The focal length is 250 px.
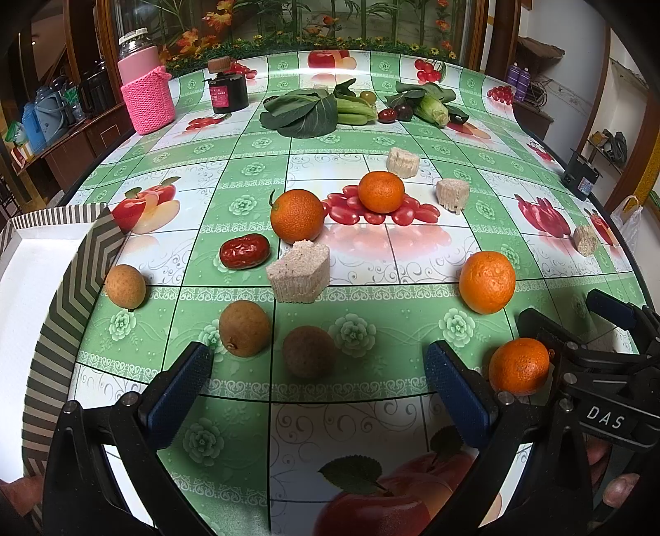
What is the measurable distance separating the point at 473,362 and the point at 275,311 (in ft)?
0.351

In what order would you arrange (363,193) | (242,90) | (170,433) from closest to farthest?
(170,433) < (363,193) < (242,90)

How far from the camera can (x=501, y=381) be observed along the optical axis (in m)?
0.083

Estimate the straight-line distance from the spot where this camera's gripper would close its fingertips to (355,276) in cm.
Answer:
3.9

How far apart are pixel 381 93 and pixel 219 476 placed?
51.9 centimetres

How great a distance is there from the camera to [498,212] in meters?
0.177

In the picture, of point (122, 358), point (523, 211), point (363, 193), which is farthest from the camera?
point (523, 211)

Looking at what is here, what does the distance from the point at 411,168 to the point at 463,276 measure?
11.2 cm

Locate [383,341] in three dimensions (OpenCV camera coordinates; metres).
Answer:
(0.032, 0.034, 0.117)

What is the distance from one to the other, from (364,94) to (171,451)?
0.435 meters

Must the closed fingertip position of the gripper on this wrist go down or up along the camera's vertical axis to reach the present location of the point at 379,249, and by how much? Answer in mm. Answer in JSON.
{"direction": "up", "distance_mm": 48}

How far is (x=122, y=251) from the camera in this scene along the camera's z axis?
0.153 meters

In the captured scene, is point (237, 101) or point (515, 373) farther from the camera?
point (237, 101)

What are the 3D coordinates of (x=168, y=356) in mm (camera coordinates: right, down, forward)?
(-77, 44, 110)

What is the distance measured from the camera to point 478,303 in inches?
4.40

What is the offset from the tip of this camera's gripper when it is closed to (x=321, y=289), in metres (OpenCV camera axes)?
(0.003, -0.025, 0.001)

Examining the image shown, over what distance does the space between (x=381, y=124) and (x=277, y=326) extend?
0.904ft

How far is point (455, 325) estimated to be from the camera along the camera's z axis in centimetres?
12.1

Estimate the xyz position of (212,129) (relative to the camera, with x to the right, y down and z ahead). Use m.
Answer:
(-0.137, -0.184, 0.274)

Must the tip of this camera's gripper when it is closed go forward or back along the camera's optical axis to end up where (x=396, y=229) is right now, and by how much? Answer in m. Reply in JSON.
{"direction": "forward", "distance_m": 0.030}

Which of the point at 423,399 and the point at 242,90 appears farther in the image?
the point at 242,90

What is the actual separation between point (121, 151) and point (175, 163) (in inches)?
6.92

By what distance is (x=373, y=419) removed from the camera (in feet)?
0.310

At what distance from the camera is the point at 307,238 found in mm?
140

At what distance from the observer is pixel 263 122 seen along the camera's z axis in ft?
0.866

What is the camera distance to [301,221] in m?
0.133

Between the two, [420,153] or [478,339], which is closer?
[478,339]
